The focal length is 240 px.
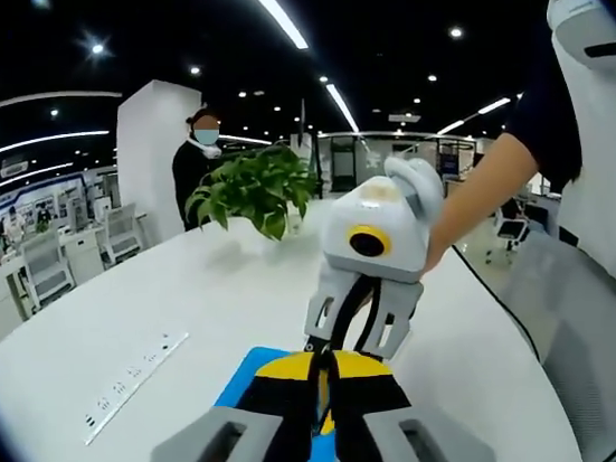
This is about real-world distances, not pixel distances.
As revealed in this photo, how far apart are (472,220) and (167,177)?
329.4cm

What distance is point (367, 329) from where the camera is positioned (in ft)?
0.508

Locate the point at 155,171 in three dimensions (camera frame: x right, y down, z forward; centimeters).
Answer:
(-194.7, -78.4, 250.1)

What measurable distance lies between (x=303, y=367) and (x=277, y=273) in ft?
1.630

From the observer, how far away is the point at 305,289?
19.46 inches

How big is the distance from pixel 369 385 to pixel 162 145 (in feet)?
11.128

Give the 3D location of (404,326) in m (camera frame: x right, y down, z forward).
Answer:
(0.067, 0.066, 0.145)

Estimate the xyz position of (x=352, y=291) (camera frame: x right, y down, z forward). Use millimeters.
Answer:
(35, 47, 177)

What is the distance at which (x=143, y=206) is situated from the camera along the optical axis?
255.9 centimetres

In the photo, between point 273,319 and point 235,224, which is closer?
point 273,319

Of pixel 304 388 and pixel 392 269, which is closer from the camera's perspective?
pixel 304 388

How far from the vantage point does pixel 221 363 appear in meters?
0.284

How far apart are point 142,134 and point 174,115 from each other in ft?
1.831

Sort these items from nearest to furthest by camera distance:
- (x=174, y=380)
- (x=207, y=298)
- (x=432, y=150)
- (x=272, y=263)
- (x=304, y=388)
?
(x=304, y=388), (x=174, y=380), (x=207, y=298), (x=272, y=263), (x=432, y=150)

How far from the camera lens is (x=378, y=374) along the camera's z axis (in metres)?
0.075

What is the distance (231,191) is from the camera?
621 millimetres

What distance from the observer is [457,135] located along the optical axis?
5020 mm

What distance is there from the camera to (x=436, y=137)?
4.976m

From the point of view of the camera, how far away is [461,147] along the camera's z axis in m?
4.859

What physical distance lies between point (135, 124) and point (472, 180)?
3.671m

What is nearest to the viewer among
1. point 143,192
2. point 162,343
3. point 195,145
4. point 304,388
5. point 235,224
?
point 304,388

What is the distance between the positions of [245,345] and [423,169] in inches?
13.13
